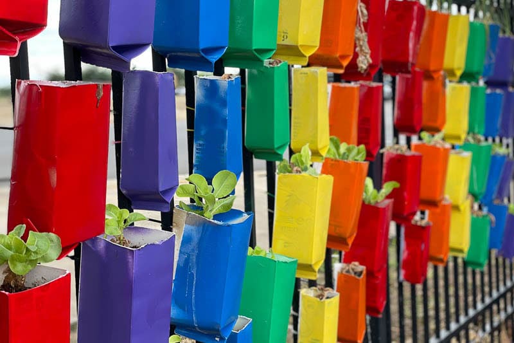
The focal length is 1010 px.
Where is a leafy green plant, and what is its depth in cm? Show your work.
Location: (209, 194)
Opposite edges: (179, 203), (235, 187)
Size in pixels = √((235 − 179)² + (203 − 187)²) = 58 px
True size ≈ 8.9 cm
Distance from the camera = focal length × true size / size in pixels = 1010 × 8.9 / 58 = 155.0 cm
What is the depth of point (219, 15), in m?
1.562
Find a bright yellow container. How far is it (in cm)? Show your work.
Location: (302, 220)
Opposite edges: (302, 174), (302, 277)
Size in pixels = 277 − 174 = 103 px
True size ≈ 18.5 cm
Distance from the camera = focal length × true size / size in pixels = 1010 × 18.5 / 103 = 181.4 cm
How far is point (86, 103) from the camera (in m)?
1.352
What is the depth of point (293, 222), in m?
1.817
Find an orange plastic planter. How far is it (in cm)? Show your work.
Location: (344, 201)
Opposite edges: (341, 250), (347, 161)
Size in pixels = √((347 − 341)² + (250 − 161)²) = 89 px
True size ≈ 17.1 cm
Distance from the camera = focal length × true size / size in pixels = 1010 × 17.1 / 89 = 194.1 cm
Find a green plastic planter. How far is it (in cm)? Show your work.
Location: (268, 111)
Opposite edges: (266, 160), (269, 60)
Size in pixels = √((269 − 266)² + (160 − 60)²) = 100 px
True size ≈ 17.4 cm
Distance from the camera = focal length × true size / size in pixels = 1010 × 17.4 / 100 = 175.7 cm
